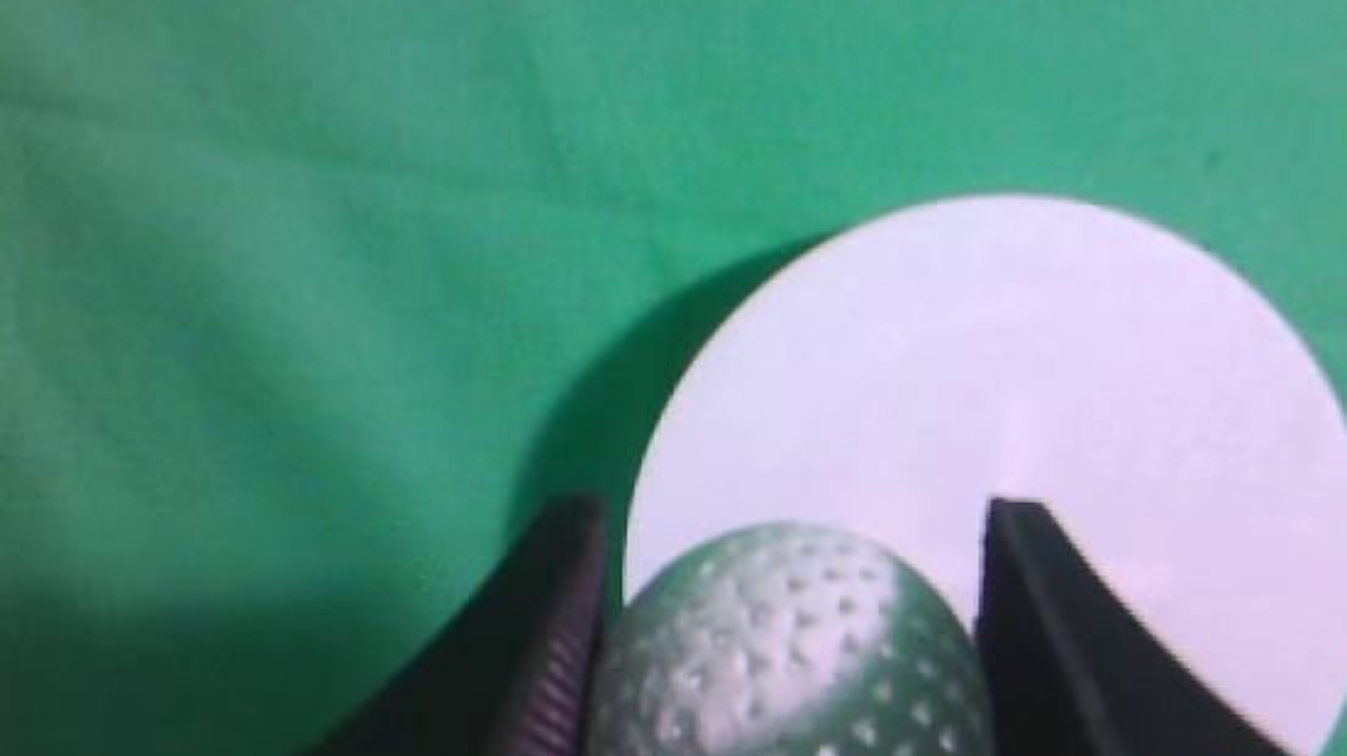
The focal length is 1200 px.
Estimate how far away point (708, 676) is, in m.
0.101
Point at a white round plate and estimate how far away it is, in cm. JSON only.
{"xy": [967, 352], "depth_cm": 18.9}
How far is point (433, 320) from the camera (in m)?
0.205
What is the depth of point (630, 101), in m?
0.205
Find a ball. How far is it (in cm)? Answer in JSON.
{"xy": [789, 737], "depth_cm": 9.9}
